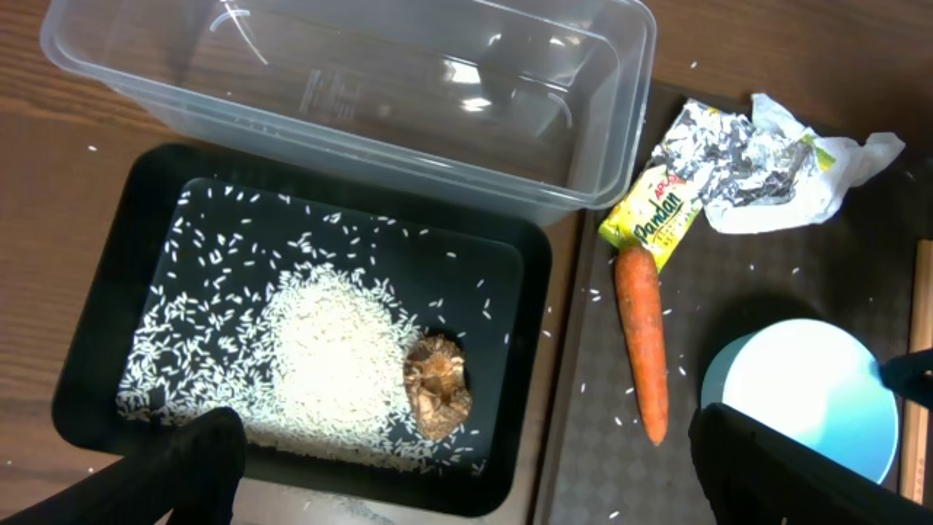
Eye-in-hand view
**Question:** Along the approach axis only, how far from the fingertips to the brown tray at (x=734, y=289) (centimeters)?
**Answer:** 23.9 centimetres

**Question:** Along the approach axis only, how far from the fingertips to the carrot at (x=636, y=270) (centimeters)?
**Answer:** 21.6 centimetres

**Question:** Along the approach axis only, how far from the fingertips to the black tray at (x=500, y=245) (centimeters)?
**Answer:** 24.3 centimetres

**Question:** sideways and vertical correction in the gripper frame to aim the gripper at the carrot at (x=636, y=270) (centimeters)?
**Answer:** Right 11.3 centimetres and down 7.4 centimetres

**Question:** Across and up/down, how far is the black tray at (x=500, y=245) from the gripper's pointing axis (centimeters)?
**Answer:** Right 2.2 centimetres and down 6.8 centimetres

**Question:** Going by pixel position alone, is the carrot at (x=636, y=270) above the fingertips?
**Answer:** Yes

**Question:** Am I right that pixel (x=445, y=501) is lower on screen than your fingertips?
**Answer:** Yes

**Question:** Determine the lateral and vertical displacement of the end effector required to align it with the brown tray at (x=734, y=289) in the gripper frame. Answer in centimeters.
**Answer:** Right 19.9 centimetres and down 10.2 centimetres

